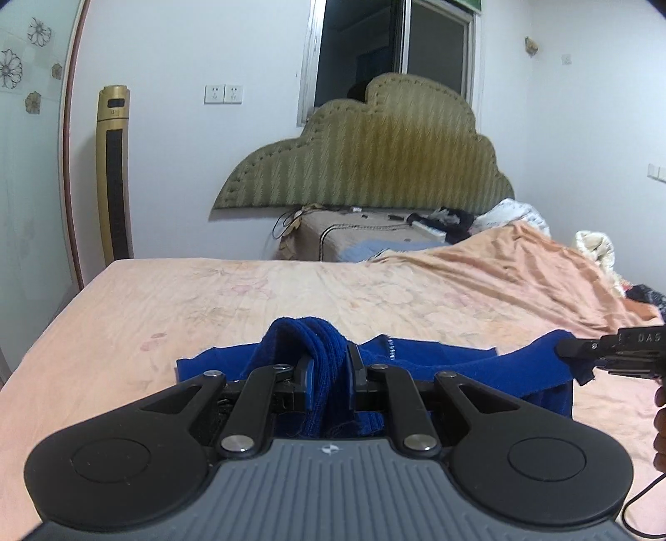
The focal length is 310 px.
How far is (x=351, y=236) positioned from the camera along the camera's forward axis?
3.771ft

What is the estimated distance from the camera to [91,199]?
1.110 m

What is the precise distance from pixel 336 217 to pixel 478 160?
4.014ft

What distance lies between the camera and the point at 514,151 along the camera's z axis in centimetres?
201.8

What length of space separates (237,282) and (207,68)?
3.737ft

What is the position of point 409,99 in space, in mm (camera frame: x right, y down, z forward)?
(438, -986, 1494)

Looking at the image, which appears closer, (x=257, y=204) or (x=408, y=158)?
(x=257, y=204)

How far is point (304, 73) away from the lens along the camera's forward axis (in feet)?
4.266

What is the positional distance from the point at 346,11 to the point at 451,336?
5.633 feet

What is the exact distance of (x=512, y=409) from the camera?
0.226 ft

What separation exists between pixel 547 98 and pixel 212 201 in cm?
255.7

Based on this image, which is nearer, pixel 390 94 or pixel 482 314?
pixel 482 314

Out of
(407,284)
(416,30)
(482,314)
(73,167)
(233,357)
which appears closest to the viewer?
(233,357)

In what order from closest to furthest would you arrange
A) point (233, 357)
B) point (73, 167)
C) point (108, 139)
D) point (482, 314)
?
point (233, 357)
point (482, 314)
point (108, 139)
point (73, 167)

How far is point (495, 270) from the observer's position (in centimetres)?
76.0

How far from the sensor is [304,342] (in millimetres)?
116

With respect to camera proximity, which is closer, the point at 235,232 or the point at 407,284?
the point at 407,284

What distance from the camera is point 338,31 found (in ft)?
4.216

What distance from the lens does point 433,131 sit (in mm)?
1627

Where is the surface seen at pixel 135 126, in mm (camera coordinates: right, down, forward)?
(-876, -673, 1078)

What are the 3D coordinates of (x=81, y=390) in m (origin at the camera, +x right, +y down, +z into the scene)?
(-0.322, 0.148, 0.287)

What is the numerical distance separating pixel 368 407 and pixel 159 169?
146.0 centimetres

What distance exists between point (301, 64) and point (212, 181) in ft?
2.401
